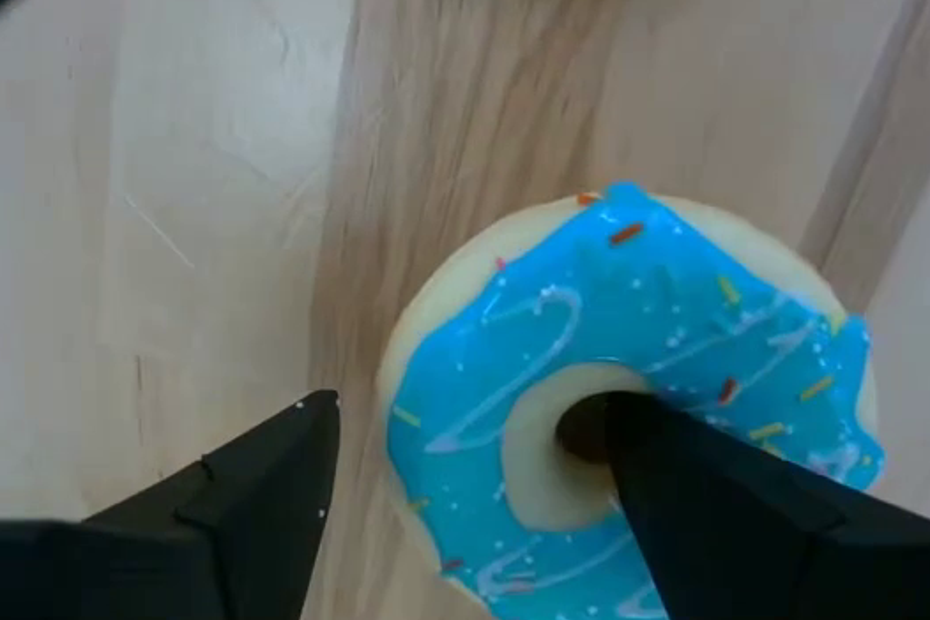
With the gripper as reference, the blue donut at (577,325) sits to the right.
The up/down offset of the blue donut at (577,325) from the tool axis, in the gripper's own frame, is 1.0 inches up.
